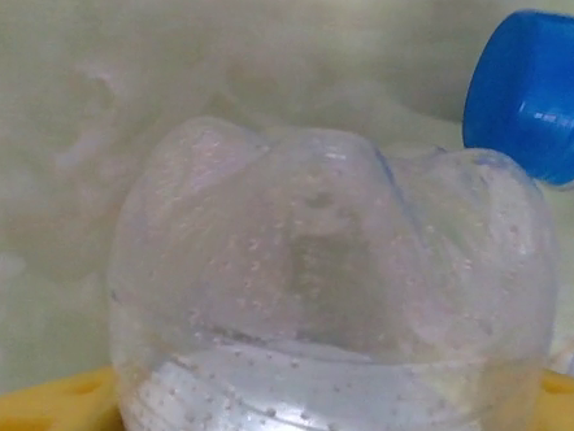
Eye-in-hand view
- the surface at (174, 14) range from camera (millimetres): 109
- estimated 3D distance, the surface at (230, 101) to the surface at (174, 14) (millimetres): 22
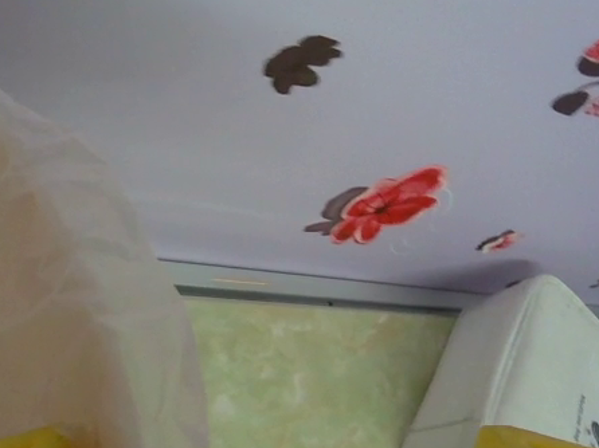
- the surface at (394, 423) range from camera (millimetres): 469
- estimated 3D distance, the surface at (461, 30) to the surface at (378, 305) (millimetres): 320
